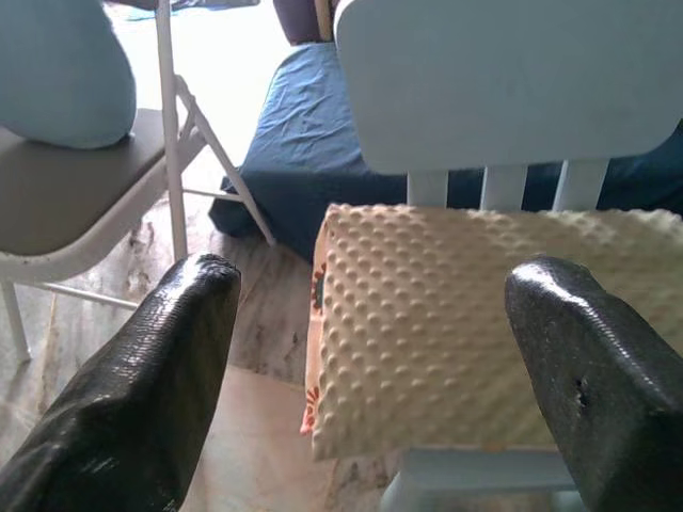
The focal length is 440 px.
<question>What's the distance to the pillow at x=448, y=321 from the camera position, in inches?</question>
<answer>about 16.6 in</answer>
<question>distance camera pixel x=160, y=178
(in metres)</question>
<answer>about 0.663 m</answer>
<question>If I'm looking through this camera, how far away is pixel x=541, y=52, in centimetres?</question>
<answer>about 42.0 cm</answer>
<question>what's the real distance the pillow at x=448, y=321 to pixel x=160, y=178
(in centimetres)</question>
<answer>about 48.6 cm</answer>
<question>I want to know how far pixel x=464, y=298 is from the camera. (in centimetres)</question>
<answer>about 43.4 cm</answer>
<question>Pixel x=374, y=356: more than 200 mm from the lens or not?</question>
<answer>yes</answer>
